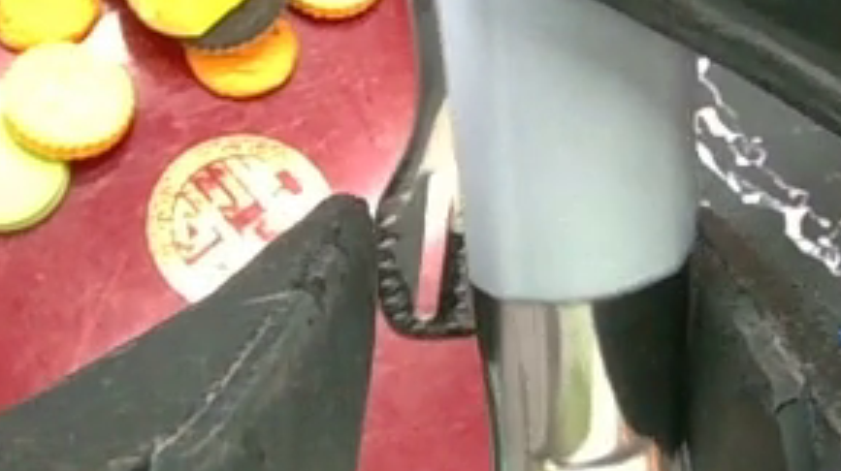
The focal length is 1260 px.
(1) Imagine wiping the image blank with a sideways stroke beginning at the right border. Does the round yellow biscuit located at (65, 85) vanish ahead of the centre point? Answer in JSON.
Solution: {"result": "no"}
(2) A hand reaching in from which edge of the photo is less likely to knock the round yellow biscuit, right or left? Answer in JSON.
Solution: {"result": "right"}
